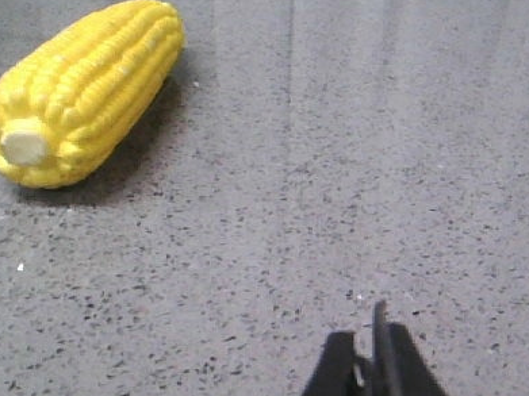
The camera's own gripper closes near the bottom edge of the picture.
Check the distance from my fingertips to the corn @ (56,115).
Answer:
0.185 meters
